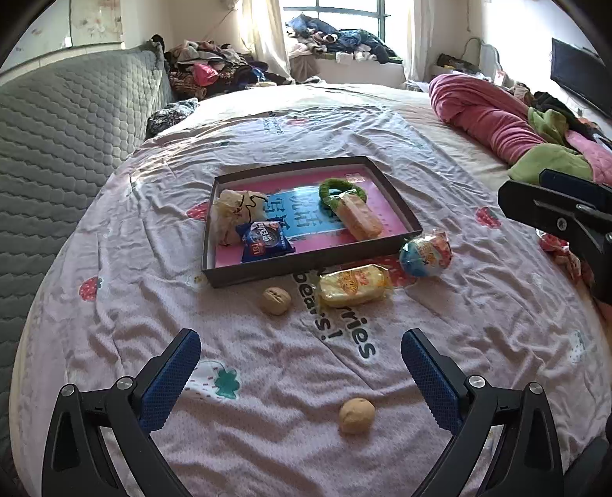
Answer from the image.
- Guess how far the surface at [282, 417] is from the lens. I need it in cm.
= 18.2
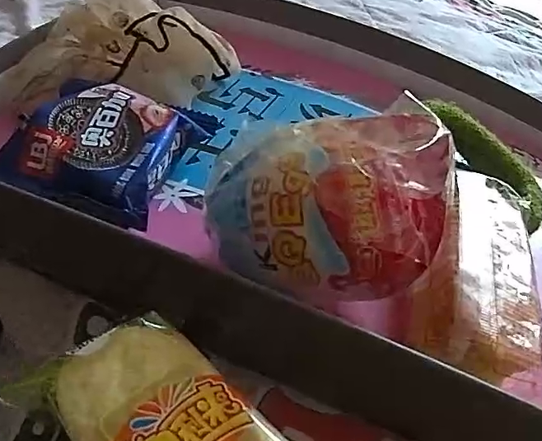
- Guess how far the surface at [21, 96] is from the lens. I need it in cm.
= 21.4
